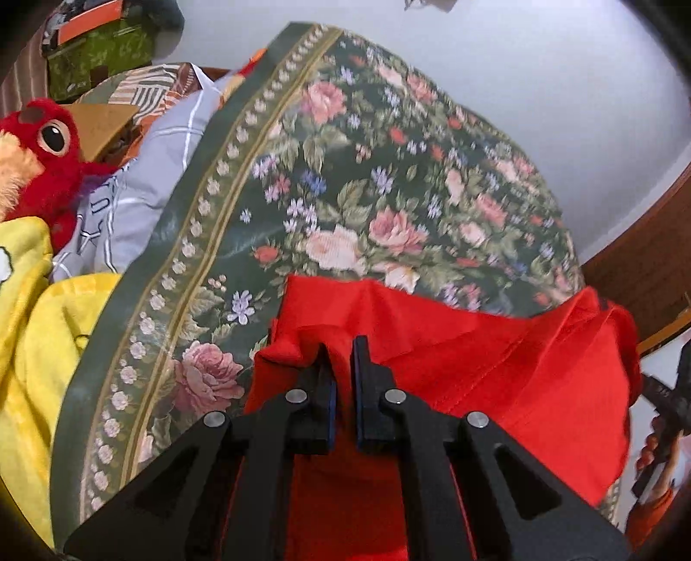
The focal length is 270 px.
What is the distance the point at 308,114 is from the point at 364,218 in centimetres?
11.8

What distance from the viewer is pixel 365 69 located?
0.844 feet

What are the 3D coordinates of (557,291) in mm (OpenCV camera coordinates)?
(268, 16, 258)

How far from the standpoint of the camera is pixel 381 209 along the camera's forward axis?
26.1cm

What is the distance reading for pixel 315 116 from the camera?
0.22 metres

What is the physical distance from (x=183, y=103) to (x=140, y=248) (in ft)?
0.56

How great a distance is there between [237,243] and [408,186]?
188 mm

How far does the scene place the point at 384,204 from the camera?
26.3 cm

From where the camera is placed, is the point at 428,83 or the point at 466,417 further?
the point at 428,83

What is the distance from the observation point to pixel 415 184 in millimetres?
278

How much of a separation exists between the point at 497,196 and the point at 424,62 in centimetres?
93.1

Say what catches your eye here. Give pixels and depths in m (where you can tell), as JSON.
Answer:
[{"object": "dark green floral cover", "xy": [345, 181], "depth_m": 0.241}, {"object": "red plush bird", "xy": [43, 159]}, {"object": "grey pillow", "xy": [142, 185], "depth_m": 0.174}, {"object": "bright red garment", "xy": [496, 367], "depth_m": 0.122}, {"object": "yellow blanket", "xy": [30, 345]}]

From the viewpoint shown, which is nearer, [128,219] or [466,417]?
[466,417]

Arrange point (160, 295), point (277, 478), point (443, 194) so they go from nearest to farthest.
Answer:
1. point (277, 478)
2. point (160, 295)
3. point (443, 194)

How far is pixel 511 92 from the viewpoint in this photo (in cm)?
81.3

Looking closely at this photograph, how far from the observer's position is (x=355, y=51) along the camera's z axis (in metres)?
0.26

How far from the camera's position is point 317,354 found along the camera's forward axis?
9.9 centimetres

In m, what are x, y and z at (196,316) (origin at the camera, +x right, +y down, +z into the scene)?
(-0.106, 0.026, 0.164)
